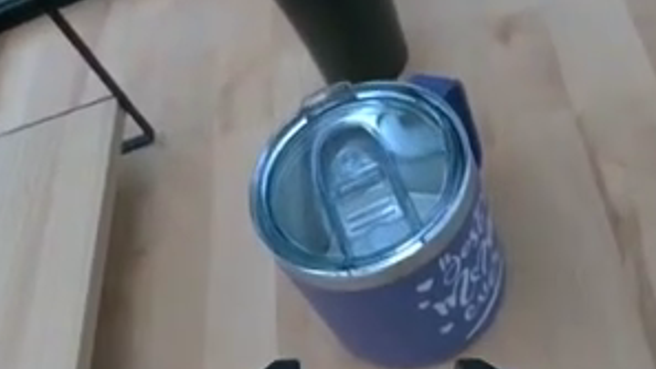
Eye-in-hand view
Input: will need to grip the silvery lid, how wide is it
Use cm. Just the number.
Output: 9.6
Input: Tell me how far into the scene the silvery lid sits, measured from the camera. Use cm. Just the number.
Output: 31.0
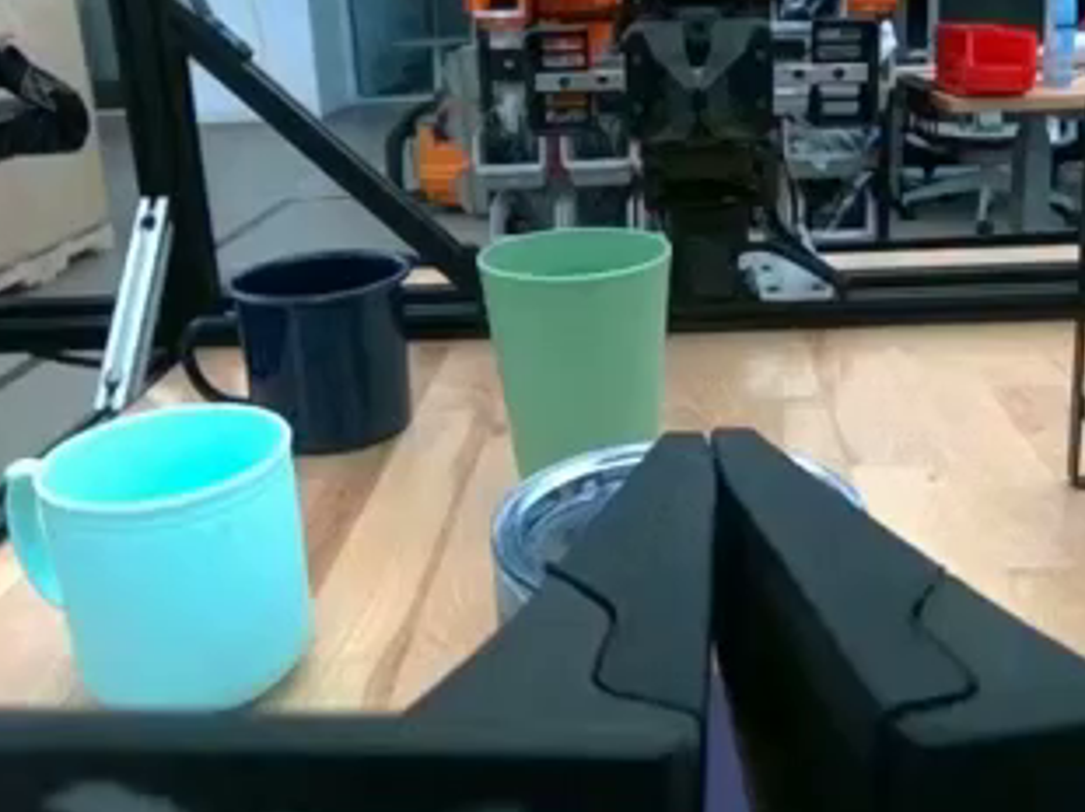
Input: will need to grip the black mug at (334, 351), how wide is it
Use cm. Just the number.
Output: 8.4
Input: Tell me how far into the scene the black mug at (334, 351) sits, measured from the camera. Use cm. Just the number.
Output: 58.5
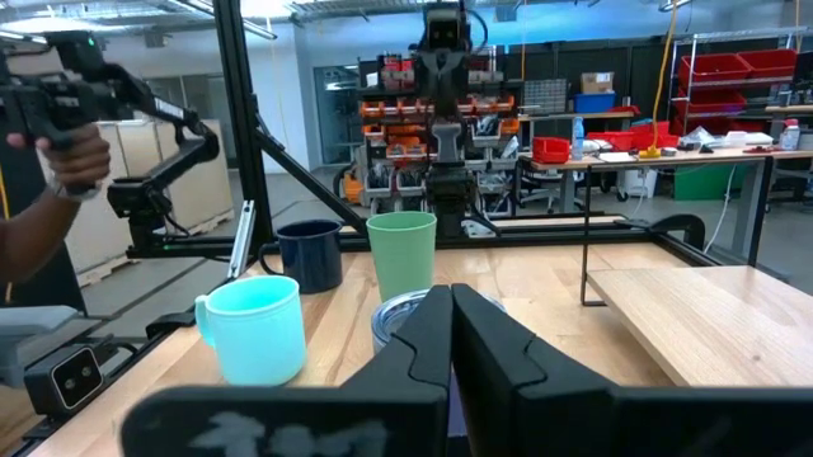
Input: Tell me how far into the scene the green cup sits, measured from the camera. Use cm. Just the number.
Output: 46.5
